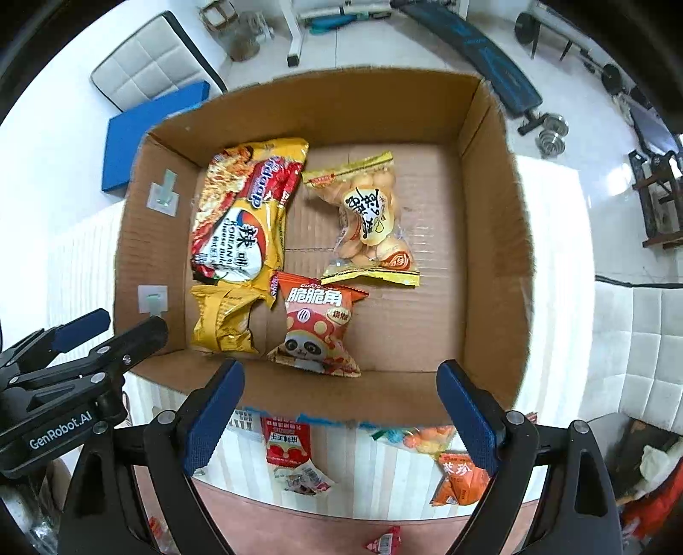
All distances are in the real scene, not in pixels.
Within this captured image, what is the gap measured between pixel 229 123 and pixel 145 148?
0.328 ft

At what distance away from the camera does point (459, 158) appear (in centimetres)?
23.0

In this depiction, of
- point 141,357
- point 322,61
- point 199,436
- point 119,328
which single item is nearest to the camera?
point 199,436

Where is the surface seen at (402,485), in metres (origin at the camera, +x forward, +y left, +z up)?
(0.239, -0.075, -0.234)

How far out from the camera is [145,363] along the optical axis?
20.0cm

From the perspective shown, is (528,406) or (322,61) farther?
(322,61)

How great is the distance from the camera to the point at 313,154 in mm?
257

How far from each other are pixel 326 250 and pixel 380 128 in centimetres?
13.5

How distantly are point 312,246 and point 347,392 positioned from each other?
0.144 metres

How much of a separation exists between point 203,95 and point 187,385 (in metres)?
0.798

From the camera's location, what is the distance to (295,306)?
0.702 ft

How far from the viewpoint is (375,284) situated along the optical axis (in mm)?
243

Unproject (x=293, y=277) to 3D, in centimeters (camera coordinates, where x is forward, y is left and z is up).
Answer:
(23.9, 4.2, 0.9)

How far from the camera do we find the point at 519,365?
0.129 meters

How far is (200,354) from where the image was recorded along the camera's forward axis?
262 millimetres

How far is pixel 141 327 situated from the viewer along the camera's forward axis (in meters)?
0.109

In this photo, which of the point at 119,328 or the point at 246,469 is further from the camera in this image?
the point at 246,469
